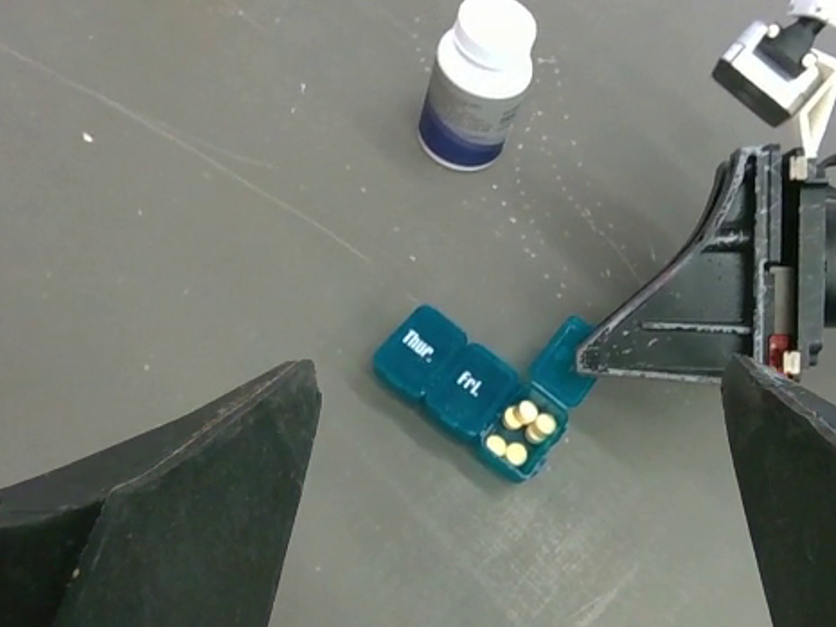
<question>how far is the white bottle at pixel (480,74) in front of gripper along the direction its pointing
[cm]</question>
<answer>22.1 cm</answer>
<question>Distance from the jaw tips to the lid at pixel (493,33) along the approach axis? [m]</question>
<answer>0.229 m</answer>
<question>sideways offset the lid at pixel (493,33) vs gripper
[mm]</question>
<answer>12 mm left</answer>
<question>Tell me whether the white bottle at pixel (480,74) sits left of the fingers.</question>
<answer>yes</answer>
